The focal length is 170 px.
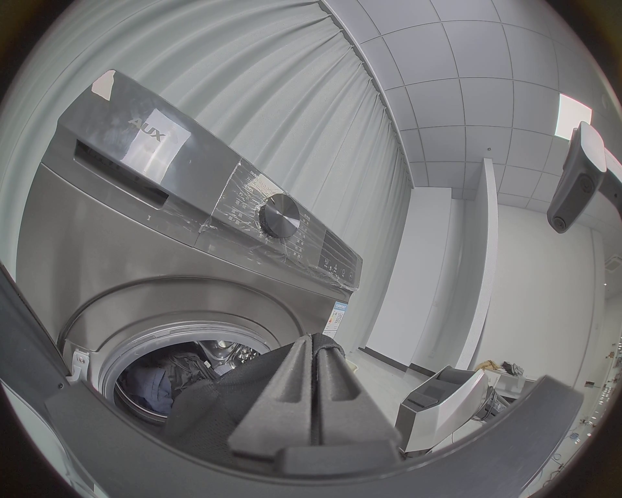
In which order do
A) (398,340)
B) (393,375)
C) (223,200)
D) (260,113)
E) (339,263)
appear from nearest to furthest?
(223,200), (339,263), (260,113), (393,375), (398,340)

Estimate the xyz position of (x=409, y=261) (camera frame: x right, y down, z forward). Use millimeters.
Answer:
(1464, 196, 2290)

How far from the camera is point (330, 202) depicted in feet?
3.571

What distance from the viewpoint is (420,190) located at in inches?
103.72

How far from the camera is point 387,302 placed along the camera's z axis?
2226 mm

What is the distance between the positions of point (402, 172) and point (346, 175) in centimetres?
167.8

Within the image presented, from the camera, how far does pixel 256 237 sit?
0.201 m

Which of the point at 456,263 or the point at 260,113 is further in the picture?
the point at 456,263

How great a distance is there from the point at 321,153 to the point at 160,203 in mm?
1040

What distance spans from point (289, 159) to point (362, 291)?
1.414 meters

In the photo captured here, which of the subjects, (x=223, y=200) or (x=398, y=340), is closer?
(x=223, y=200)

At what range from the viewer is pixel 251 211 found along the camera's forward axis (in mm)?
195

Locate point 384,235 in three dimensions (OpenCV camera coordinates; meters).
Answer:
(0.861, -0.157, 1.880)

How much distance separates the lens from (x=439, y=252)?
2.134 m

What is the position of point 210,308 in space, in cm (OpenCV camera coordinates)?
(-12.8, 7.6, 19.0)

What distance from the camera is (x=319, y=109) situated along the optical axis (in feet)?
3.000

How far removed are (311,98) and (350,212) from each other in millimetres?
846

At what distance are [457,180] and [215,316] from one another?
344.0cm

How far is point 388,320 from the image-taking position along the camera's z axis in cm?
212.4

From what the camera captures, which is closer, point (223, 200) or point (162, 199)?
point (162, 199)

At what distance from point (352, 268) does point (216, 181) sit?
327 mm

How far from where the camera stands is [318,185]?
996 millimetres

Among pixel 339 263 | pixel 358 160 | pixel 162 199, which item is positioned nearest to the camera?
pixel 162 199
